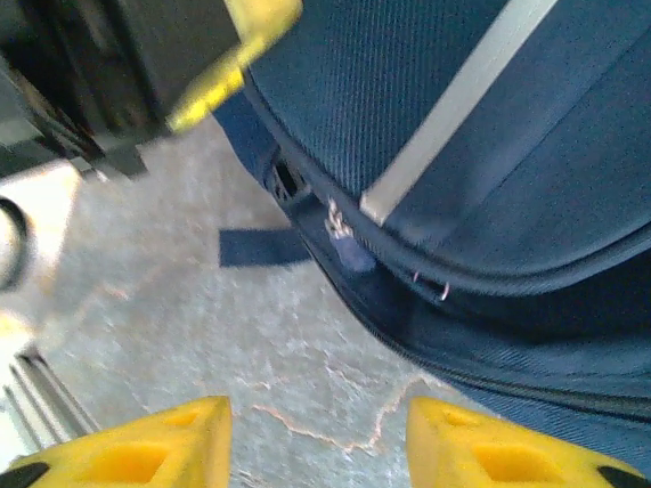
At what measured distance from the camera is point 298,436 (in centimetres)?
25.3

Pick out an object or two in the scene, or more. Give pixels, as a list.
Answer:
- bag (497,152)

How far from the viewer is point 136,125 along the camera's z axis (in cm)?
13.9

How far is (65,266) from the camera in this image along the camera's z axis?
53.7cm

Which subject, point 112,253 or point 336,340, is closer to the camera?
point 336,340

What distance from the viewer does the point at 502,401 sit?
0.541 ft

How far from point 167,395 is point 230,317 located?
9.6 cm

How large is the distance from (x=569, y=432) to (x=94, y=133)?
186 millimetres

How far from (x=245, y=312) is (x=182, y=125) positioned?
0.542 ft

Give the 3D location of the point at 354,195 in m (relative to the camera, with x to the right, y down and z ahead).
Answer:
(0.009, -0.015, 0.136)

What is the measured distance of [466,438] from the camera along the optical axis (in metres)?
0.07

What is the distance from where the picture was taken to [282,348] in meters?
0.27

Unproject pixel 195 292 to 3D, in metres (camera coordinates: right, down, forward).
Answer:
(-0.101, 0.038, 0.344)

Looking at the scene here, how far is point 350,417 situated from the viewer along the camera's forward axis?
232 mm

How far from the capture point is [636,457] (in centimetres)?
14.5

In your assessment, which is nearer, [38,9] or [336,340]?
[38,9]

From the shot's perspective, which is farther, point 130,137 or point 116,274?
point 116,274
